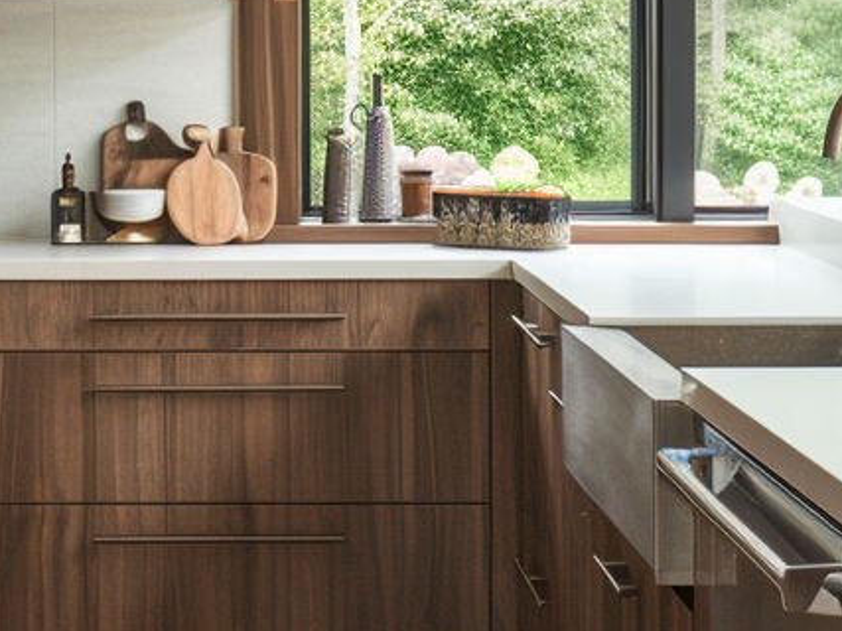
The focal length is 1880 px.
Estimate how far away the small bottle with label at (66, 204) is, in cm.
404.3
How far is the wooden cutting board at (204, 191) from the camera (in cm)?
404.3
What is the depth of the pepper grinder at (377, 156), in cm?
416.4
